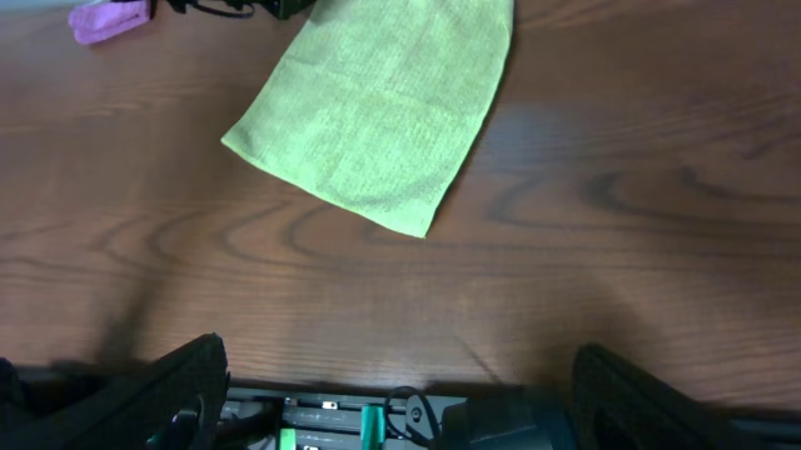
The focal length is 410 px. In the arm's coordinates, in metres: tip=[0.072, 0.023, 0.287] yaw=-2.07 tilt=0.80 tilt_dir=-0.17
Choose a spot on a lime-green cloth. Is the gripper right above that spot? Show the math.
Lime-green cloth: pixel (357, 126)
Where the gripper would land: (503, 361)
Error right in the picture: about -0.148 m
Error up in the picture: about 0.262 m
Picture right, in the arm's axes = (cos(yaw), sin(yaw)) = (cos(-2.07), sin(-2.07)) = (-0.479, -0.878)
Picture up, in the arm's axes = (-sin(yaw), cos(yaw)) = (0.878, -0.479)
Move = error right * picture right + error up * picture up = -0.148 * (-0.479, -0.878) + 0.262 * (0.878, -0.479) = (0.301, 0.004) m
Target = tip + move = (0.072, 0.023) + (0.301, 0.004) = (0.373, 0.027) m
Length of the move = sqrt(0.301^2 + 0.004^2) = 0.301 m
Lined up (within 0.02 m)? 0.301 >= 0.02, so no
